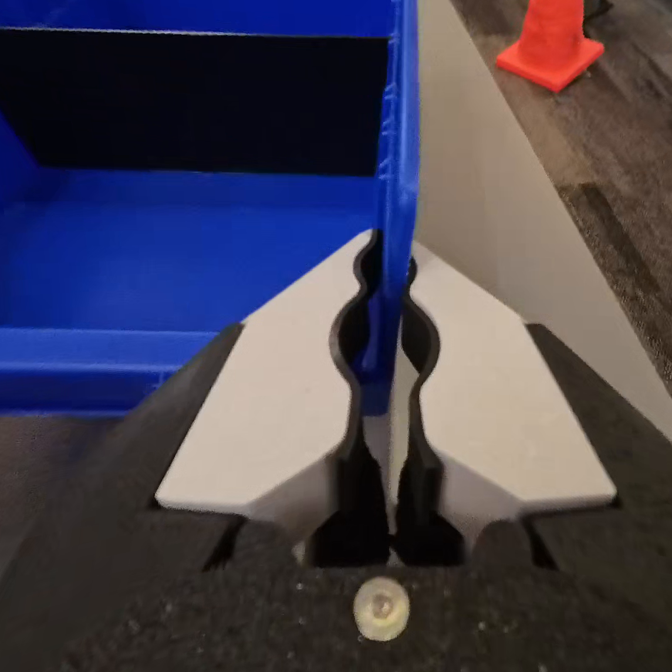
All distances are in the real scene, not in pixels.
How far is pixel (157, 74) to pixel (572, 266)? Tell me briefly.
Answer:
It's about 25.1 cm.
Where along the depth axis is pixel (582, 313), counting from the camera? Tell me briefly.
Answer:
Depth: 26.0 cm.
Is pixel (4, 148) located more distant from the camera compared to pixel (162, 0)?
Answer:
nope
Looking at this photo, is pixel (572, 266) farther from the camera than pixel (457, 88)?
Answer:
nope
